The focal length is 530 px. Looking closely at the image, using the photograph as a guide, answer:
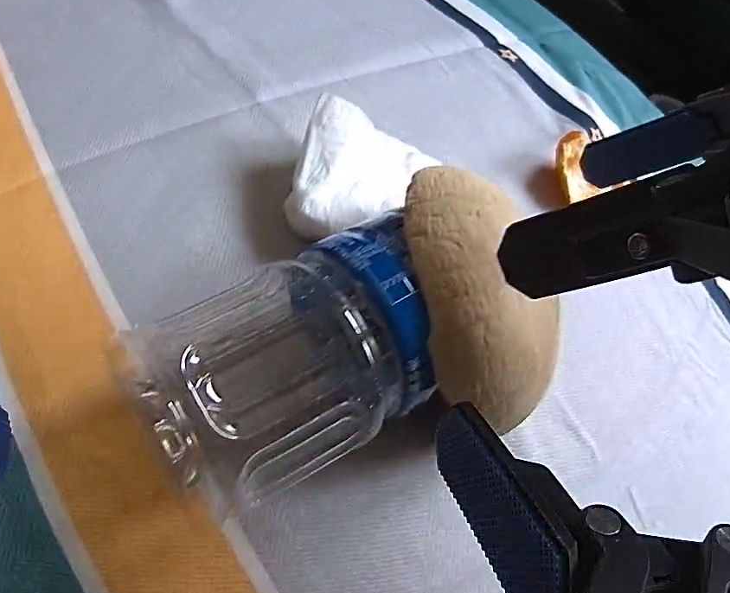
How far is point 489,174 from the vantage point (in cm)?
28.9

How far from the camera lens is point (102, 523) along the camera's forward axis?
15.3 cm

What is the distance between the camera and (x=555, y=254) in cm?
12.1

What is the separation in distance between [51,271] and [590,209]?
7.68 inches

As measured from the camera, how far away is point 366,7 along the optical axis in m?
0.349

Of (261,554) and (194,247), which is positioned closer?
(261,554)

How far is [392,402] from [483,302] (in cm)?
4.0

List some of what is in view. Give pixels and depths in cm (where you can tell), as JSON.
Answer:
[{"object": "clear bottle", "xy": [278, 356]}, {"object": "striped tablecloth", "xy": [201, 47], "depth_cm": 28.0}]

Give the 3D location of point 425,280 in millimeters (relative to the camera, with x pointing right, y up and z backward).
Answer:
(18, 4, -156)

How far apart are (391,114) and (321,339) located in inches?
7.25

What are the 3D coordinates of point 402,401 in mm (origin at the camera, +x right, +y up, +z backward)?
(12, -32, -162)

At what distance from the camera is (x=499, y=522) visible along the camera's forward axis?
0.091 metres

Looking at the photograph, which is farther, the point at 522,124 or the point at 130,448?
the point at 522,124

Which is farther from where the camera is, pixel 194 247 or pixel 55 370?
pixel 194 247

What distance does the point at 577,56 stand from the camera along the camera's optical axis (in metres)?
0.401

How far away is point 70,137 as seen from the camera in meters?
0.224

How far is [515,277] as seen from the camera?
0.436ft

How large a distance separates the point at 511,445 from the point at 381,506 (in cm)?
6.3
